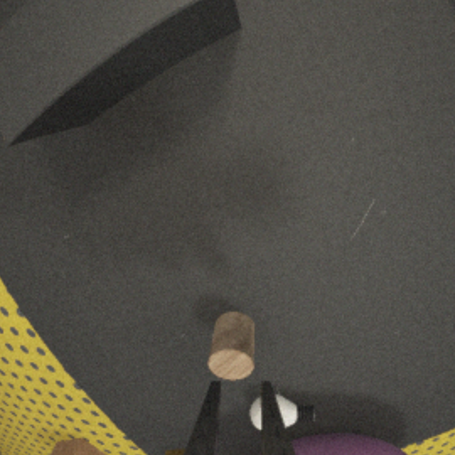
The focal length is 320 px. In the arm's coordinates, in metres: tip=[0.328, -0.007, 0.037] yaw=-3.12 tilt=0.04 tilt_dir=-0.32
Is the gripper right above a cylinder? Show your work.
Cylinder: at (233, 346)
Where the gripper would land: (246, 303)
Error right in the image ~ -0.005 m
Error up in the image ~ -0.006 m
Image right, in the arm's axes = (cos(yaw), sin(yaw)) = (cos(-3.12), sin(-3.12)) = (-1.000, -0.022)
Image up, in the arm's axes = (-sin(yaw), cos(yaw)) = (0.022, -1.000)
Move = error right * image right + error up * image up = -0.005 * (-1.000, -0.022) + (-0.006) * (0.022, -1.000) = (0.005, 0.006) m
Target = tip + move = (0.328, -0.007) + (0.005, 0.006) = (0.333, -0.001) m
Distance to move = sqrt(0.005**2 + 0.006**2) = 0.008 m
Lined up (within 0.02 m)? 0.008 < 0.02, so yes
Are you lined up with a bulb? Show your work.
Bulb: at (287, 410)
Where the gripper would land: (246, 303)
Error right in the image ~ 0.030 m
Error up in the image ~ -0.080 m
Image right, in the arm's axes = (cos(yaw), sin(yaw)) = (cos(-3.12), sin(-3.12)) = (-1.000, -0.022)
Image up, in the arm's axes = (-sin(yaw), cos(yaw)) = (0.022, -1.000)
Move = error right * image right + error up * image up = 0.030 * (-1.000, -0.022) + (-0.080) * (0.022, -1.000) = (-0.032, 0.079) m
Target = tip + move = (0.328, -0.007) + (-0.032, 0.079) = (0.296, 0.072) m
Distance to move = sqrt((-0.032)**2 + 0.079**2) = 0.085 m
Lined up (within 0.02 m)? 0.085 >= 0.02, so no
